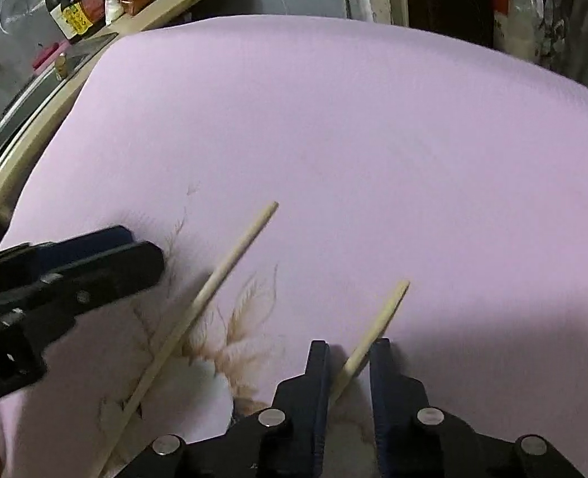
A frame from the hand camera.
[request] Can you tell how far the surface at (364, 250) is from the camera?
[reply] 139 mm.
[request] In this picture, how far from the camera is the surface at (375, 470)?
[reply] 98 mm.
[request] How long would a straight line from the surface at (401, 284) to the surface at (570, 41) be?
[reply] 1324 mm.
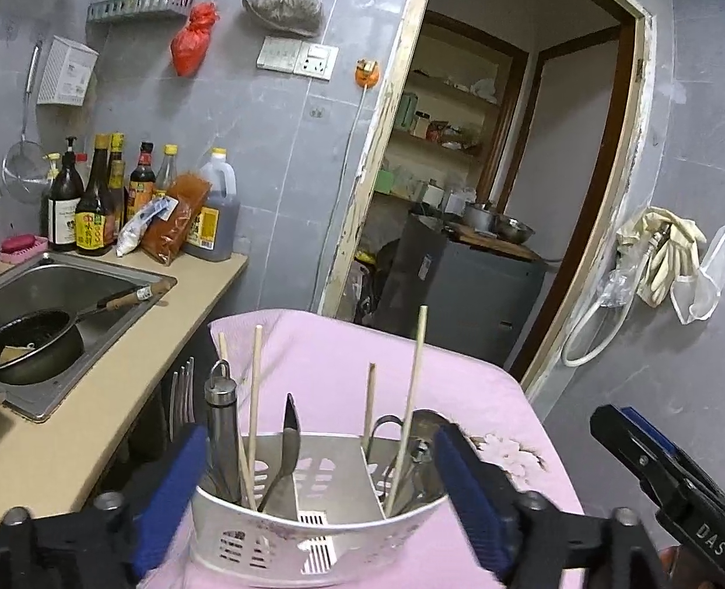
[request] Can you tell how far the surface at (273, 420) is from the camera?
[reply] 399 mm.
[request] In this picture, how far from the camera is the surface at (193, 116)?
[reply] 727 mm.
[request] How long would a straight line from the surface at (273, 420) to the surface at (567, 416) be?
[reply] 1037 mm.
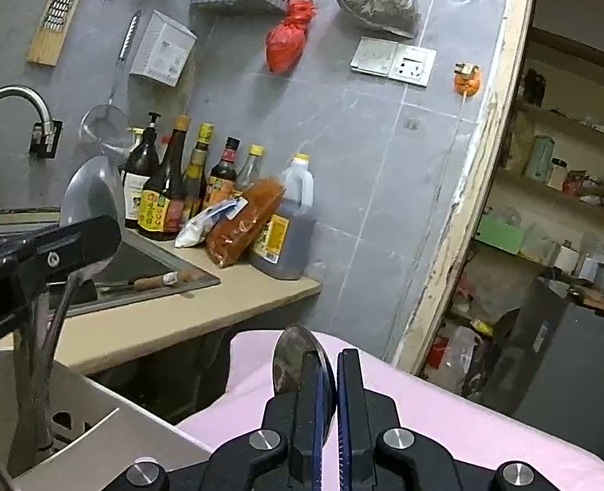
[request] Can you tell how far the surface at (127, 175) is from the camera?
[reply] 808 mm.
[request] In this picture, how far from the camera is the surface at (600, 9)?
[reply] 1358 mm.
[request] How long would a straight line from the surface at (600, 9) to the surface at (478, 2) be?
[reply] 1607 mm.
